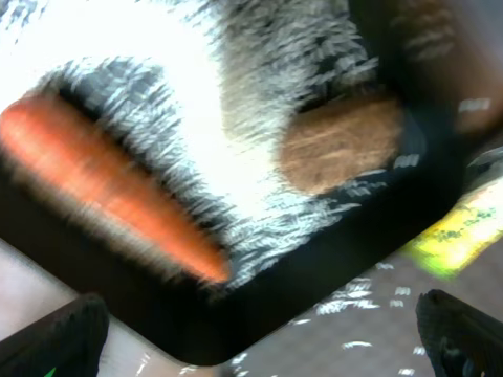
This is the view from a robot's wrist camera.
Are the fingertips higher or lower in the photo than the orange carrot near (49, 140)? lower
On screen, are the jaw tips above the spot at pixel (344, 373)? yes
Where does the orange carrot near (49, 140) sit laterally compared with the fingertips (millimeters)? 91 mm to the left
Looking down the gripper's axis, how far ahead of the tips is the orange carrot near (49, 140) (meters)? 0.069 m
